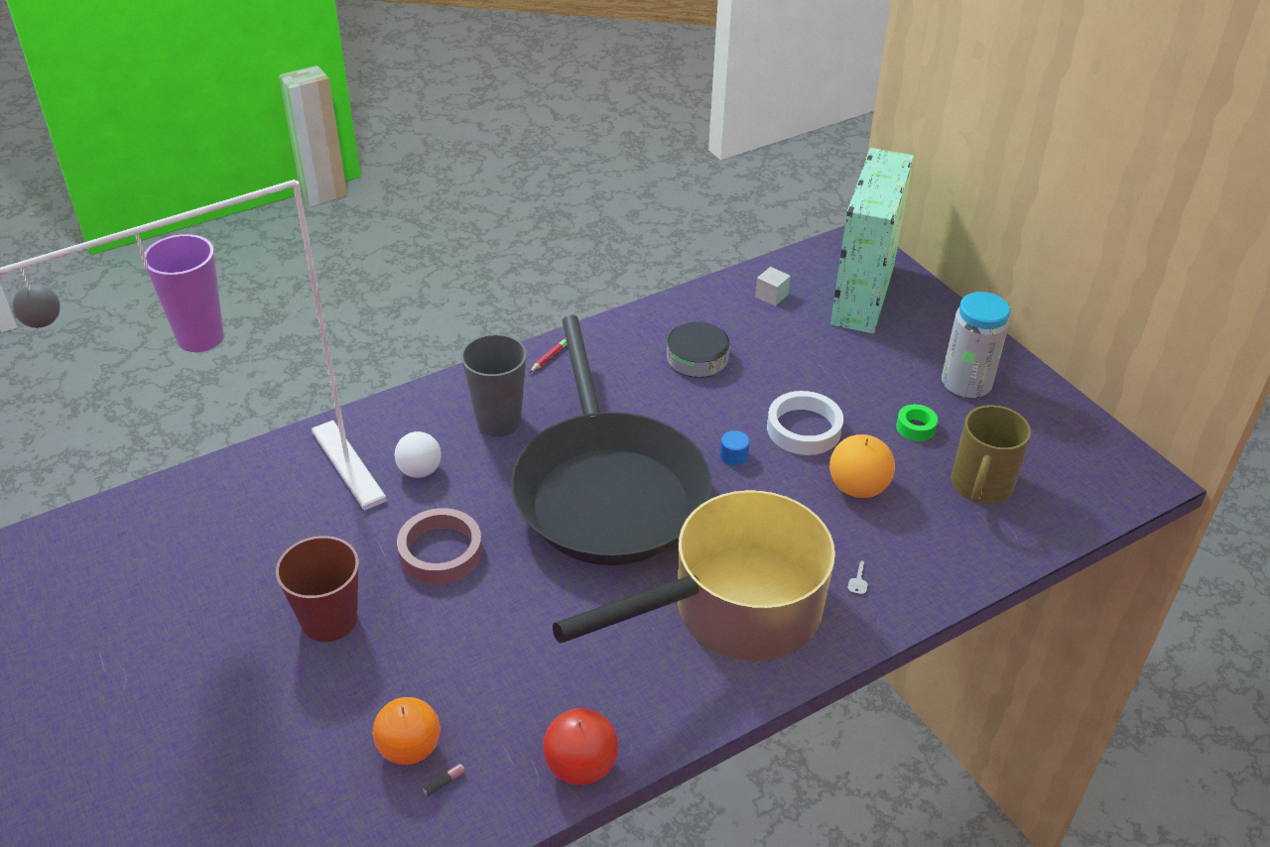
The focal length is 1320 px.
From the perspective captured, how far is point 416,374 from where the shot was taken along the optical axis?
313.9 cm

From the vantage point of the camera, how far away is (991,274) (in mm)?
1847

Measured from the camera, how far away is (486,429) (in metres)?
1.685

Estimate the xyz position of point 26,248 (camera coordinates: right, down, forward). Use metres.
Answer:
(-1.611, -0.464, 3.484)

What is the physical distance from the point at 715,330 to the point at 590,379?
0.209m

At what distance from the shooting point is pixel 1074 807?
213.8cm

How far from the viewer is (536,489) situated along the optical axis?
63.54 inches

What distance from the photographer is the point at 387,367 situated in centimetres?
315.6

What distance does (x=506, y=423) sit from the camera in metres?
1.676

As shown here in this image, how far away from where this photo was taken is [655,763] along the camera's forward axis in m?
1.343

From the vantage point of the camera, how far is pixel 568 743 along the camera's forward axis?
4.209ft

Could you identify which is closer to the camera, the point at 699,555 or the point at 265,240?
the point at 699,555

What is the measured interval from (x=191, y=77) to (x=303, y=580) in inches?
89.11

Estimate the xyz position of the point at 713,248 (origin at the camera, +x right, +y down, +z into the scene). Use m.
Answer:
(0.212, -0.470, 3.534)

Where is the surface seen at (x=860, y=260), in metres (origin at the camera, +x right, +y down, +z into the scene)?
(0.305, -0.221, 1.781)

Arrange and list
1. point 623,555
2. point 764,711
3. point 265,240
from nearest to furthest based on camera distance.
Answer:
point 764,711, point 623,555, point 265,240

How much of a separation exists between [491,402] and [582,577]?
265 millimetres

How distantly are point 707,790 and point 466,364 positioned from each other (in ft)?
3.455

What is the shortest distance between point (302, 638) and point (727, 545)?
0.494 m

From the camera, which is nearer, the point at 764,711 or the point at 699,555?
the point at 764,711

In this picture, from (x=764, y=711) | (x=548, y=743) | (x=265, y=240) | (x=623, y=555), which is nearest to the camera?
(x=548, y=743)

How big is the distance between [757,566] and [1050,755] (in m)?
0.880
